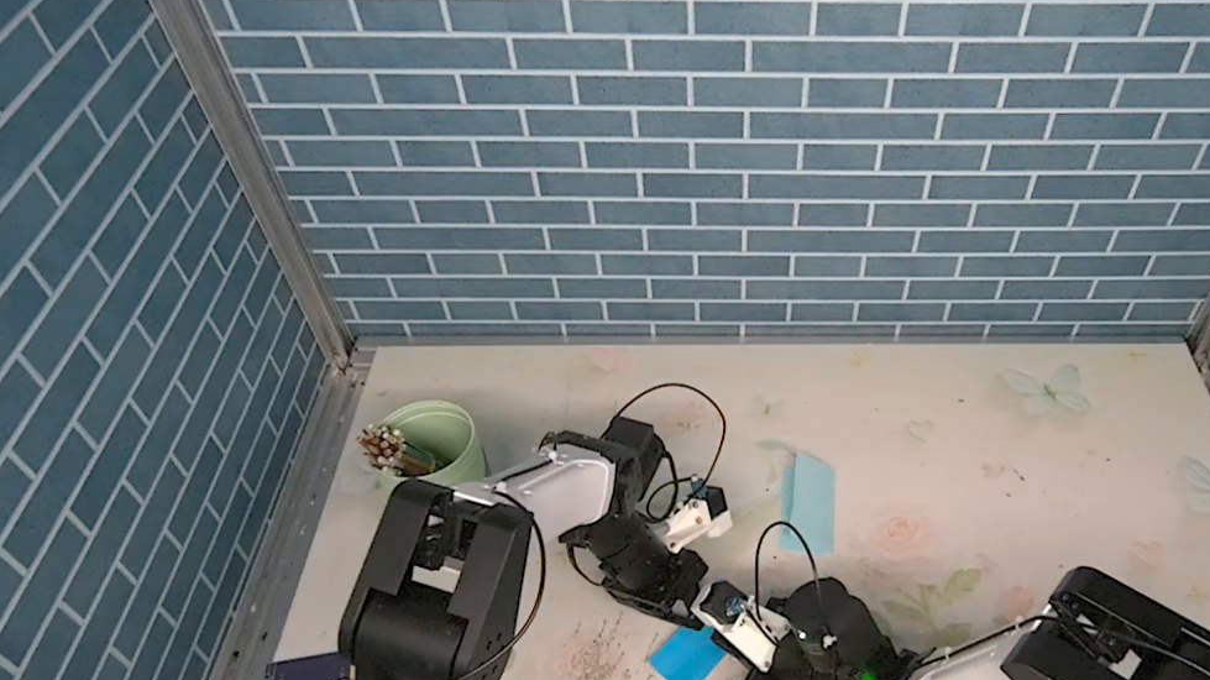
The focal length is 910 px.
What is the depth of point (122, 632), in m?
0.828
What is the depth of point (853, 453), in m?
1.109
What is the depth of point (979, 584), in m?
1.003
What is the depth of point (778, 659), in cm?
84.6
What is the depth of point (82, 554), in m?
0.778
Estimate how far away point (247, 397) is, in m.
1.055
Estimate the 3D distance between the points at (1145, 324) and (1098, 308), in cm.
8.5
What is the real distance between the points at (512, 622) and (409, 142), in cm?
66.6
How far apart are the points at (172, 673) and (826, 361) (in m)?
0.820
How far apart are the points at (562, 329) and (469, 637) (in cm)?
76.0
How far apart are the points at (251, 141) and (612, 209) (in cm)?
40.2
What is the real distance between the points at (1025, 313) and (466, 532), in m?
0.884
